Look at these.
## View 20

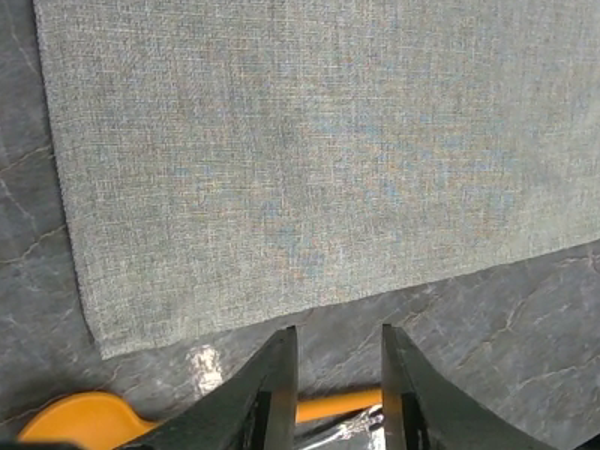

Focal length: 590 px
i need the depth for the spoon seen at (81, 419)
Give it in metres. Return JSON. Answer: {"estimate_m": 0.195}
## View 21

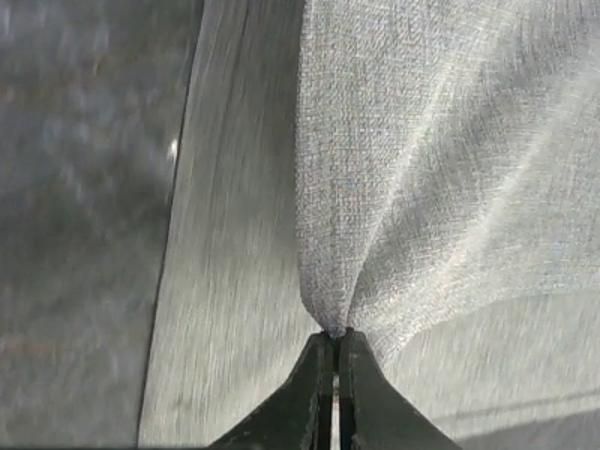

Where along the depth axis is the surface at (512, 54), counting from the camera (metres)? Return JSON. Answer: {"estimate_m": 0.184}
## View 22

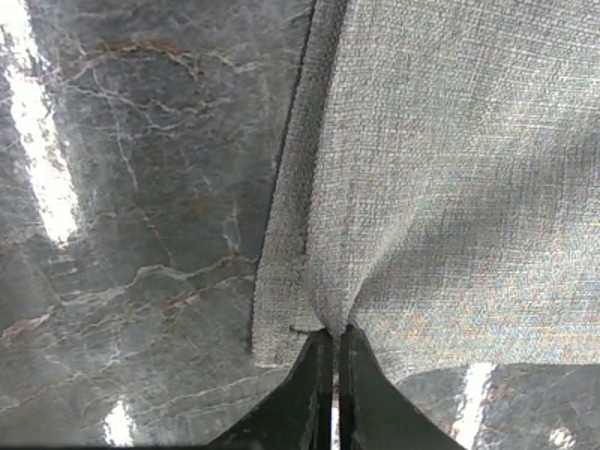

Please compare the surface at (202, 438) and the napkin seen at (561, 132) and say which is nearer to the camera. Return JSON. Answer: {"estimate": "napkin seen at (561, 132)"}
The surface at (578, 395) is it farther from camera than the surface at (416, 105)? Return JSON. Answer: {"estimate": true}
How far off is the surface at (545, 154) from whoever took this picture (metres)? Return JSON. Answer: {"estimate_m": 0.156}
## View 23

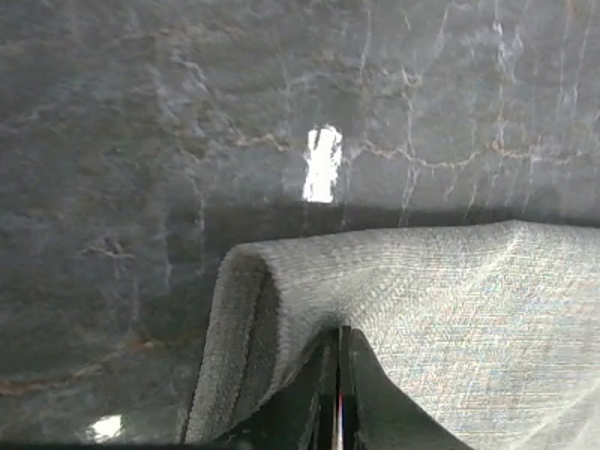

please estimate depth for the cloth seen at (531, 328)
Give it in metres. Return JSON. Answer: {"estimate_m": 0.189}
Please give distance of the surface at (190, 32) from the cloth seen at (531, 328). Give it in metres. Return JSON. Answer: {"estimate_m": 0.143}
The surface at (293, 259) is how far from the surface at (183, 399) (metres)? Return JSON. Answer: {"estimate_m": 0.041}
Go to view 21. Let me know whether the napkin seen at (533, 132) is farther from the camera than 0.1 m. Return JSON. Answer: {"estimate": true}
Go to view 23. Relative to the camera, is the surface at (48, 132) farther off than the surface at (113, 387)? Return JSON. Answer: {"estimate": false}
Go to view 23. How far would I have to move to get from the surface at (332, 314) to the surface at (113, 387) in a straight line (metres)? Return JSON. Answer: {"estimate_m": 0.051}
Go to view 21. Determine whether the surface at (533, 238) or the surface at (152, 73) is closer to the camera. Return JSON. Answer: {"estimate": "surface at (152, 73)"}
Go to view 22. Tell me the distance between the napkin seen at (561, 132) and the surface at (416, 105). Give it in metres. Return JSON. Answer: {"estimate_m": 0.044}
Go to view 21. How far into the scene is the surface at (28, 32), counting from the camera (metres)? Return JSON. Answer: {"estimate_m": 0.139}
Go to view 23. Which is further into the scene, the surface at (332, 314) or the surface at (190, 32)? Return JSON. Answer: {"estimate": "surface at (332, 314)"}
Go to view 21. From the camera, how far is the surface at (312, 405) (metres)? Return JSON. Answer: {"estimate_m": 0.094}
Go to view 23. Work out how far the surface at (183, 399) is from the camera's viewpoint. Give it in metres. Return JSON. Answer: {"estimate_m": 0.132}
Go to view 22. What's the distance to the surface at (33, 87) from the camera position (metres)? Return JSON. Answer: {"estimate_m": 0.123}
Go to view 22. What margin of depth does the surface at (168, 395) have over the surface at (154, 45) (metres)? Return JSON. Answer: {"estimate_m": 0.045}
